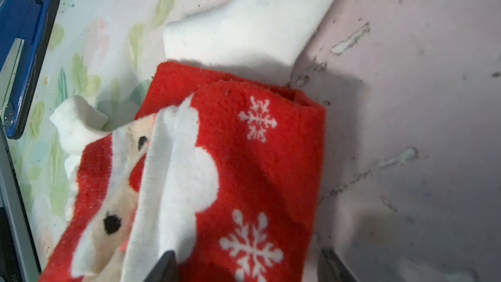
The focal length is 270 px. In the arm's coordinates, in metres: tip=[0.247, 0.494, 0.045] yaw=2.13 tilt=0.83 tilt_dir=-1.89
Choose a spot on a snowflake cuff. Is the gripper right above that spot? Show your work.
Snowflake cuff: at (252, 172)
Spot straight below the gripper: (241, 259)
Gap right in the image ≈ 0.007 m
Gap up in the image ≈ 0.029 m
Image right, in the arm's axes = (cos(yaw), sin(yaw)) = (cos(2.13), sin(2.13)) = (-0.531, 0.848)
Image up, in the arm's axes = (-sin(yaw), cos(yaw)) = (-0.848, -0.531)
Move = gap right × image right + gap up × image up = 0.007 × (-0.531, 0.848) + 0.029 × (-0.848, -0.531) = (-0.028, -0.009) m
New position = tip + move = (0.247, 0.494) + (-0.028, -0.009) = (0.219, 0.485) m
Distance to move = √((-0.028)² + (-0.009)²) = 0.029 m
Lined up (within 0.02 m)? 0.029 ≥ 0.02, so no
